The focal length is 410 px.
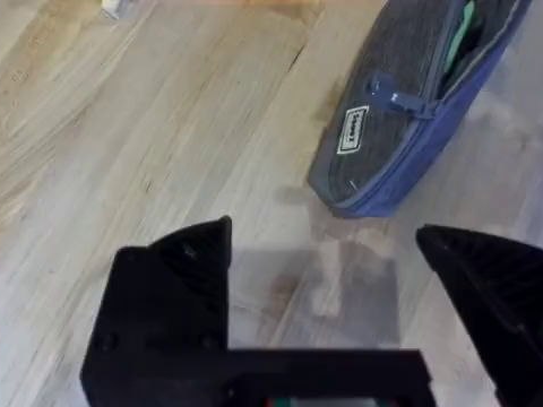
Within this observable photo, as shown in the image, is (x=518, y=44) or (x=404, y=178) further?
(x=518, y=44)

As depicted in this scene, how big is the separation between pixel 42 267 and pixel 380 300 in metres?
0.27

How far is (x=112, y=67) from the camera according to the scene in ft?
1.17

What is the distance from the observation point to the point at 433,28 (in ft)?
0.94

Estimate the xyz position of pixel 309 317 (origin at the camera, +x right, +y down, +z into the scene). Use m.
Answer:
(0.029, 0.089, 0.327)

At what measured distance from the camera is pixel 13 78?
0.34m

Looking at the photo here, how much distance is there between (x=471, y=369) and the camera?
0.33 meters

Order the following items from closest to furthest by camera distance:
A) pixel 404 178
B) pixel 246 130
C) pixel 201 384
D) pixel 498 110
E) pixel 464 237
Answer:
pixel 201 384
pixel 464 237
pixel 404 178
pixel 246 130
pixel 498 110

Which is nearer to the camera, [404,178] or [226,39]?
[404,178]

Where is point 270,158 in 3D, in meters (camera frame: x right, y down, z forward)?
(-0.001, -0.038, 0.353)

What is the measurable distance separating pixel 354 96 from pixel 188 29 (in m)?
0.17

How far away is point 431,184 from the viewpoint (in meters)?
0.36

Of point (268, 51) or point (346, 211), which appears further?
point (268, 51)

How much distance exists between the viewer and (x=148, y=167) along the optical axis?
13.40 inches

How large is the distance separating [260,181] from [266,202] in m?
0.02

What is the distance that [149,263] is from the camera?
0.501 feet

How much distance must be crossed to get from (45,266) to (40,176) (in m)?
0.07

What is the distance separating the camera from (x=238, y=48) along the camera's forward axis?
374 mm

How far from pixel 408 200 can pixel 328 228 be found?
0.239 ft

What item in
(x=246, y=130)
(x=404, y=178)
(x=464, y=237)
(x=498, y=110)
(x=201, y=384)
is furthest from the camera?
(x=498, y=110)

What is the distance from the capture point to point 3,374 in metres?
0.29

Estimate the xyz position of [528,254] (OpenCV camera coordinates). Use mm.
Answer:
(108, 22, 184)

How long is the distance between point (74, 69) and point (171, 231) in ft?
0.56
